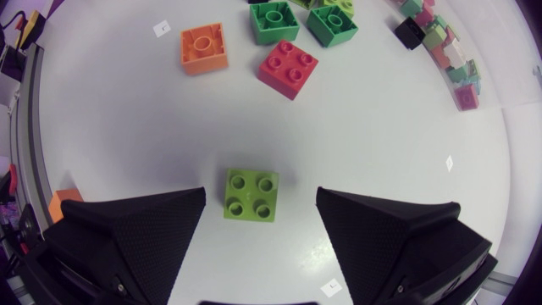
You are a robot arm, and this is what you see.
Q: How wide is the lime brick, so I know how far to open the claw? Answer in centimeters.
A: About 3.1 cm across.
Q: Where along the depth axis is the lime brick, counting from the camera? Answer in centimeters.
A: Approximately 11.3 cm.
